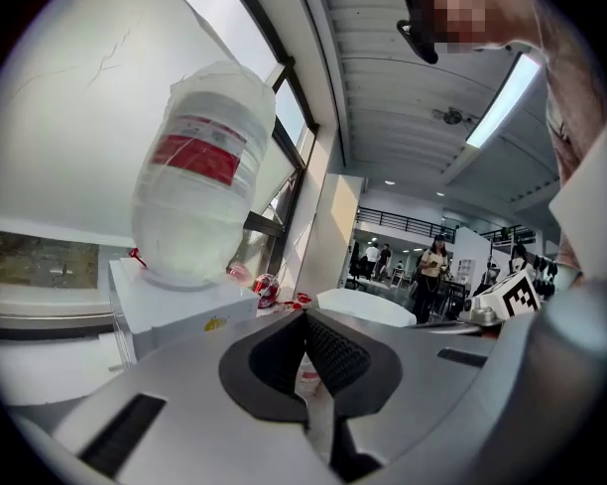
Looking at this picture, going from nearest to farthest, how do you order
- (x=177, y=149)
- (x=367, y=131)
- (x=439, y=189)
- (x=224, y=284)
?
(x=177, y=149), (x=224, y=284), (x=367, y=131), (x=439, y=189)

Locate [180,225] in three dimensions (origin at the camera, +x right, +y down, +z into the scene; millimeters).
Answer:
(-207, -27, 211)

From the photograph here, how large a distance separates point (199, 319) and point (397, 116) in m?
2.51

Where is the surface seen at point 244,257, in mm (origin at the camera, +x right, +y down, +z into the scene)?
(-624, 160, 1533)

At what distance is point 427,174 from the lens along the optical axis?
2.22 meters

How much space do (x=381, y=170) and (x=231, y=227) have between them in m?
3.12

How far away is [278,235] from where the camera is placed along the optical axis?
5.063ft

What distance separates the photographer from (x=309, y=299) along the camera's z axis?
51.84 inches

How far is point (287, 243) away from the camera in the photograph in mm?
1630

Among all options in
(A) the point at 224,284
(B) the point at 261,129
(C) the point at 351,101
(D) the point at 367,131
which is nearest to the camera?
(B) the point at 261,129

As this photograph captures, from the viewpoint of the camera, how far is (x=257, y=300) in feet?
1.14

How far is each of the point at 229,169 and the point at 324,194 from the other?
4.649 feet

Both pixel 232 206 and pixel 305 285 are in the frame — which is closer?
pixel 232 206

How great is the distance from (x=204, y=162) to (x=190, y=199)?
68 millimetres

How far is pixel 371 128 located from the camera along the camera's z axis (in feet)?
5.74

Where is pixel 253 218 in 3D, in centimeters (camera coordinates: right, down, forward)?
(-38.8, -18.4, 112.4)

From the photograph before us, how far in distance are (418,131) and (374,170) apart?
114.4 centimetres

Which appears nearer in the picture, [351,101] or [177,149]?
[177,149]

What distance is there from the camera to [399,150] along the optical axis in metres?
1.98

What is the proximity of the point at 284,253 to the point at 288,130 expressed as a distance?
1.35 metres

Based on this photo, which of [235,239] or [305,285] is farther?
[305,285]

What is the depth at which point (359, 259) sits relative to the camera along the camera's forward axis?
3493 millimetres

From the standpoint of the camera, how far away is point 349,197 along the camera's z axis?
1472 mm
